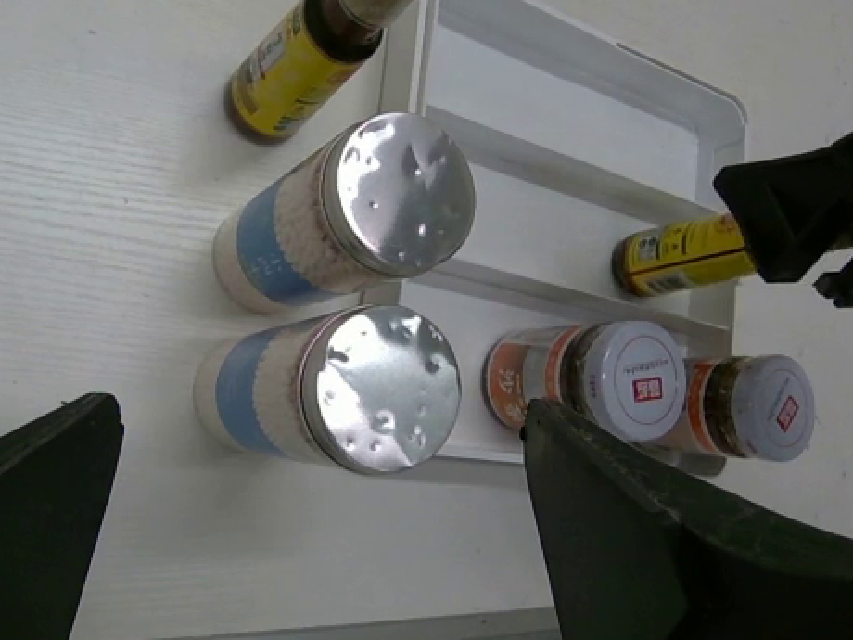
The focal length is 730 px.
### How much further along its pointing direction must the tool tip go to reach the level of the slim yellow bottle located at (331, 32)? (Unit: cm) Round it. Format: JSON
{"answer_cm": 20}

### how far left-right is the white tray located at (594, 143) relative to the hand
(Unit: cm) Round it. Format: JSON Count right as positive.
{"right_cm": 17}

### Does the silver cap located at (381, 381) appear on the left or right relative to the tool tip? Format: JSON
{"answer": "right"}

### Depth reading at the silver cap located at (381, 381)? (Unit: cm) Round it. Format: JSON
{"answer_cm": 24}

